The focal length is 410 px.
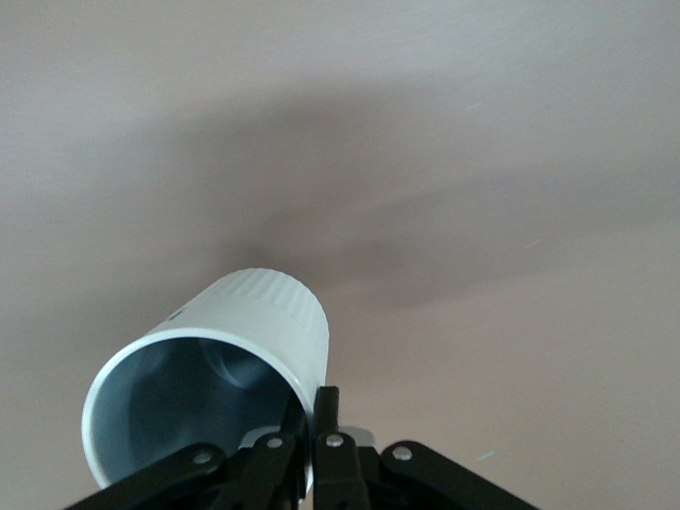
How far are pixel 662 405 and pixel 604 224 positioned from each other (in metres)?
0.191

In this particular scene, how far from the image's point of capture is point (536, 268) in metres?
0.318

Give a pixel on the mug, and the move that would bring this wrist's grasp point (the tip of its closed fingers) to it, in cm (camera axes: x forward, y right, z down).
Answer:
(213, 383), offset (6.4, -6.1, 1.0)

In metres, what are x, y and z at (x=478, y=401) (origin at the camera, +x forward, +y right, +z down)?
(0.376, 0.125, 0.133)

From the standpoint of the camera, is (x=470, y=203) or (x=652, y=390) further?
(x=652, y=390)

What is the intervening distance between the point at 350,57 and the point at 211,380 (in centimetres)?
21.7

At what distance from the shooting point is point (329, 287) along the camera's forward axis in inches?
13.34

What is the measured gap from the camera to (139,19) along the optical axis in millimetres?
267

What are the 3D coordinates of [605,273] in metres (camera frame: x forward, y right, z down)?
(0.315, 0.203, 0.013)

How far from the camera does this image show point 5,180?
32.2 centimetres

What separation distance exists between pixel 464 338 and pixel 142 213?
11.15 inches

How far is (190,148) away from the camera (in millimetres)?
300

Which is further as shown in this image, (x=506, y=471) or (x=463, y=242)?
(x=506, y=471)

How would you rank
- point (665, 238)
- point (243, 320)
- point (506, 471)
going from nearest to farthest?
point (243, 320), point (665, 238), point (506, 471)

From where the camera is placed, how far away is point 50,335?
1.258 ft

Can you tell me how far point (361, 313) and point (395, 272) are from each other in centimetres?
4.8

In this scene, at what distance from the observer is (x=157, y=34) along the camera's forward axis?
0.270 m

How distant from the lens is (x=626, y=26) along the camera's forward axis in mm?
248
